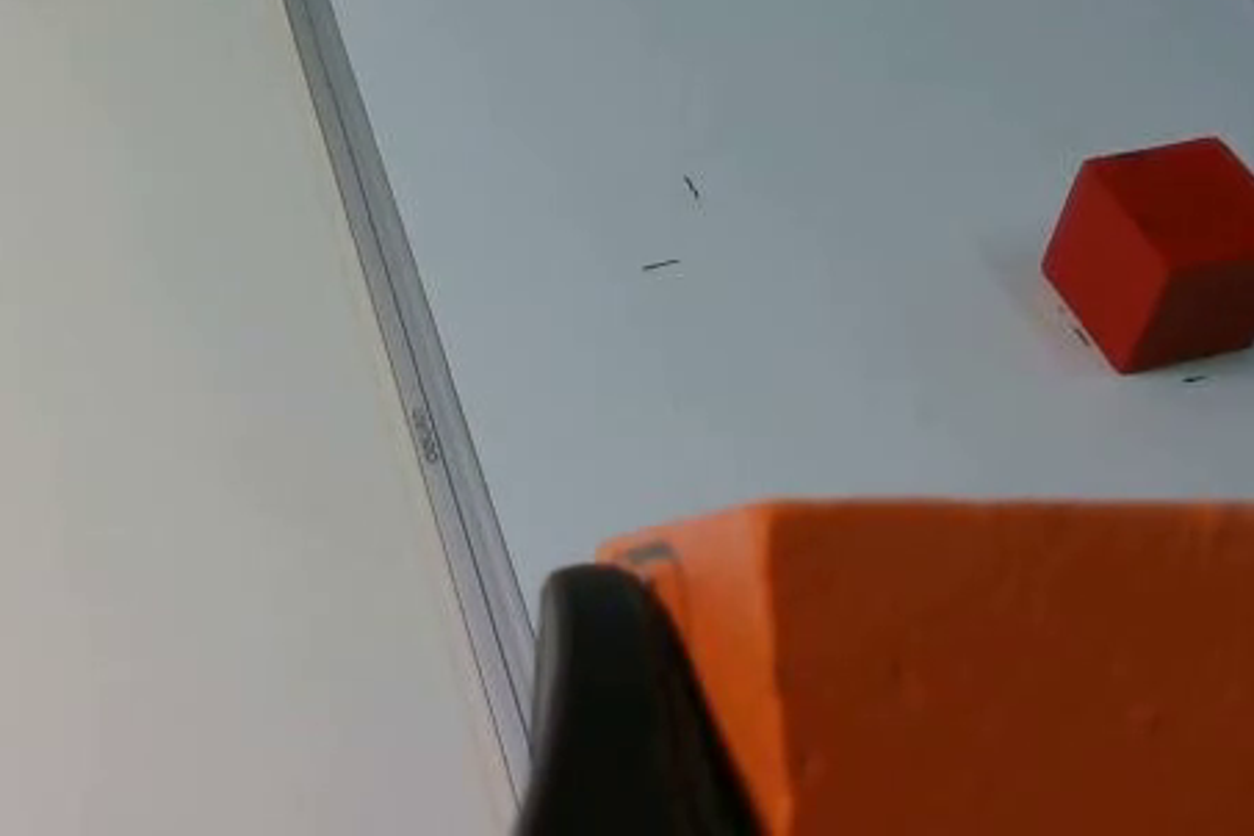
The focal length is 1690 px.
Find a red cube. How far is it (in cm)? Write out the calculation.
Position in the image: (1155, 258)
Edge pixels: (1136, 150), (1176, 362)
Span in the image = √((1176 − 1136)² + (362 − 150)²) = 216 px
Real span ≈ 6.8 cm
Distance from the camera = focal length × real span / span in the image = 1690 × 6.8 / 216 = 53.2 cm
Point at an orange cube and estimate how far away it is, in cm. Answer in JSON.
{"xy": [997, 643], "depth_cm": 9.8}
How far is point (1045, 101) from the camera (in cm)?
64.5
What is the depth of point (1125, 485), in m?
0.51
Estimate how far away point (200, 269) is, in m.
0.60
